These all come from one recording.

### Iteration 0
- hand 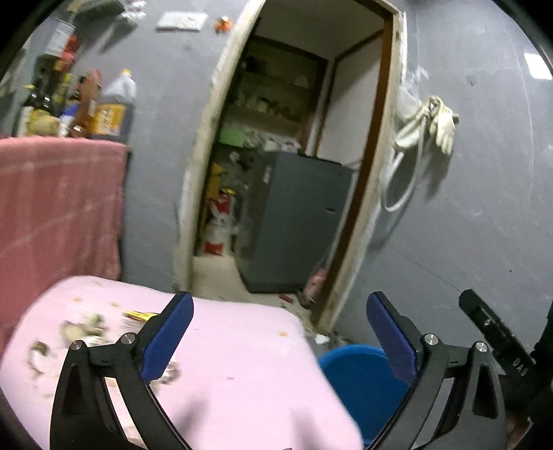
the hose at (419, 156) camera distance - 65.4cm.
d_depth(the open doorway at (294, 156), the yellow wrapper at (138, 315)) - 84.7cm.
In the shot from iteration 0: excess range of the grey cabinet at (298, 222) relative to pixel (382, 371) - 79.8cm.

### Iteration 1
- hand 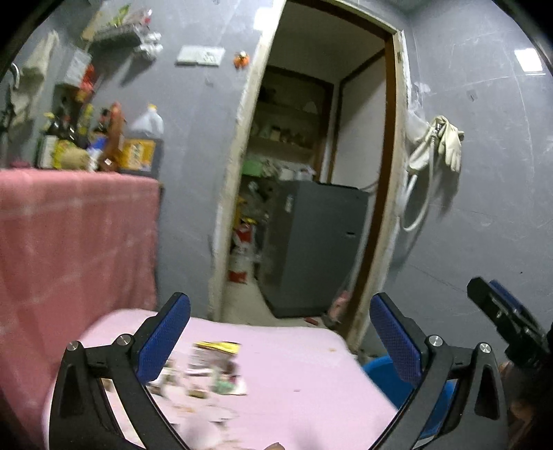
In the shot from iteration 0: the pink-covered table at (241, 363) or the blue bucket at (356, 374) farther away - The blue bucket.

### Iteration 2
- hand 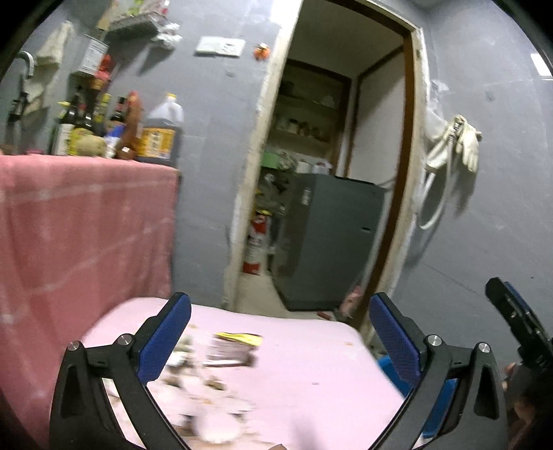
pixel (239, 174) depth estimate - 68.7cm.
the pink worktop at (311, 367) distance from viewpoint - 27.0cm.
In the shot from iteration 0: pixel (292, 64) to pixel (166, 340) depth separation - 156.6cm.
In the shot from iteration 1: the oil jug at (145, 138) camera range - 52.0cm.

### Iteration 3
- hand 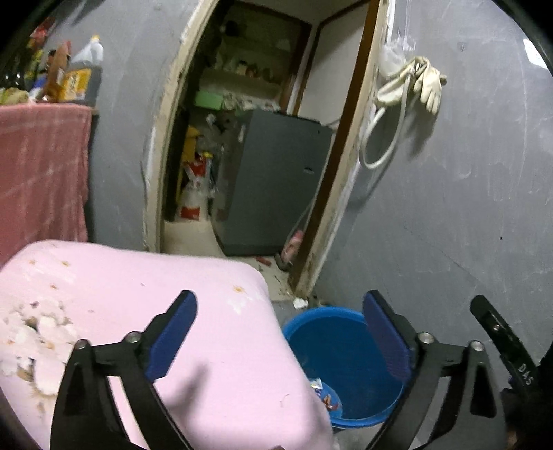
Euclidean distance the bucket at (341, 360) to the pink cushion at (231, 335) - 38.5cm.
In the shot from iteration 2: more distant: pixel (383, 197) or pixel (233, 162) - Pixel (383, 197).
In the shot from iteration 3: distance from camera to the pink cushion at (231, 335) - 20.9cm.
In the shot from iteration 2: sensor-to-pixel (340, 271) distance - 126.8cm.
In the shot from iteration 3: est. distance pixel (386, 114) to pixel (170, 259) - 91.2cm.
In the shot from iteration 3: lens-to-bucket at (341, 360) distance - 45.0cm.
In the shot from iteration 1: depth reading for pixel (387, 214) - 88.7cm.
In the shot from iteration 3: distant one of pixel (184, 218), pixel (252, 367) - Pixel (184, 218).
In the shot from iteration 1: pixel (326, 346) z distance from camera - 34.3cm.
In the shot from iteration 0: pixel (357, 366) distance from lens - 42.8cm.
